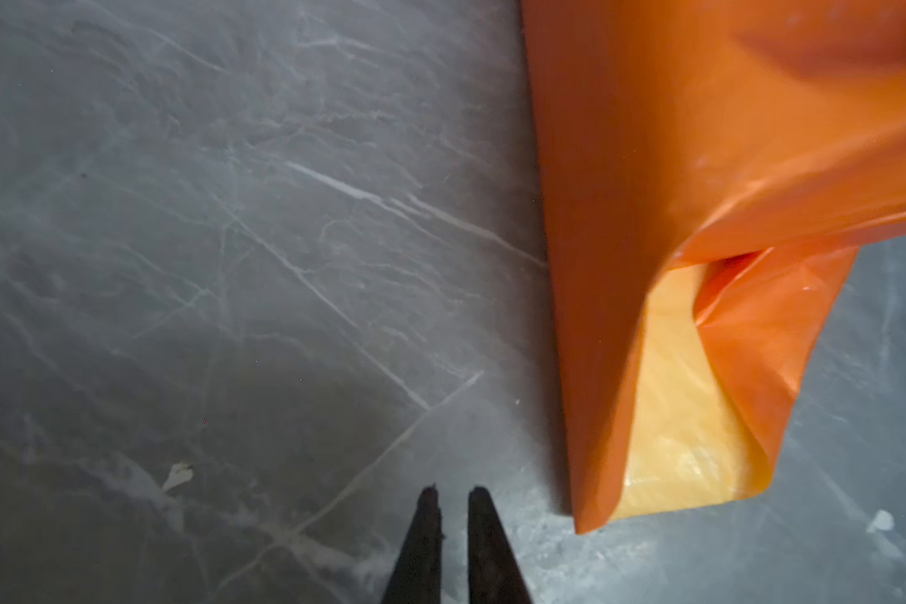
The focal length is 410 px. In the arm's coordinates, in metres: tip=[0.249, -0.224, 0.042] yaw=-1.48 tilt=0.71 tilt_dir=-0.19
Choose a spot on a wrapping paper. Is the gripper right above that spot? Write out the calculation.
Wrapping paper: pixel (778, 111)
Going straight down, the gripper lands at: (435, 477)
Error right in the image ≈ 0.054 m
Error up in the image ≈ 0.076 m
Image right, in the arm's axes = (cos(yaw), sin(yaw)) = (cos(-1.48), sin(-1.48)) = (0.091, -0.996)
Image up, in the arm's axes = (-sin(yaw), cos(yaw)) = (0.996, 0.091)
Move = error right × image right + error up × image up = 0.054 × (0.091, -0.996) + 0.076 × (0.996, 0.091) = (0.081, -0.047) m
New position = tip + move = (0.249, -0.224) + (0.081, -0.047) = (0.330, -0.271) m
Length of the move = √(0.081² + (-0.047)²) = 0.094 m
Lined up (within 0.02 m)? 0.094 ≥ 0.02, so no
